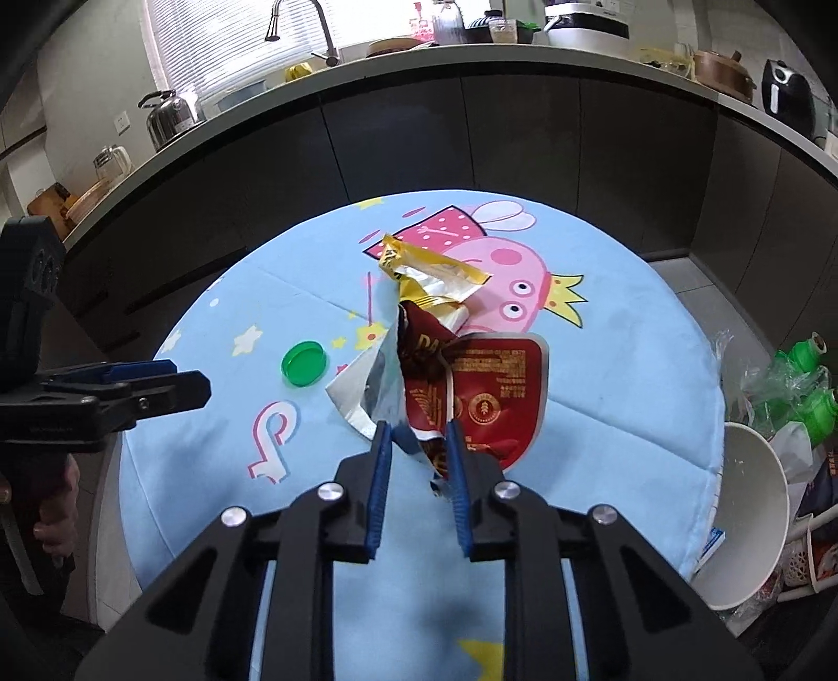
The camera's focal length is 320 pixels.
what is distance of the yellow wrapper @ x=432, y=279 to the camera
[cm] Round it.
~24 centimeters.
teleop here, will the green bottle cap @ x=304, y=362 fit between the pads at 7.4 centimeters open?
Yes.
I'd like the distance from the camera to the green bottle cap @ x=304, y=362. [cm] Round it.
~24 centimeters.
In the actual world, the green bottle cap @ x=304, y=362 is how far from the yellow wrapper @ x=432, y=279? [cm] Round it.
~12 centimeters.
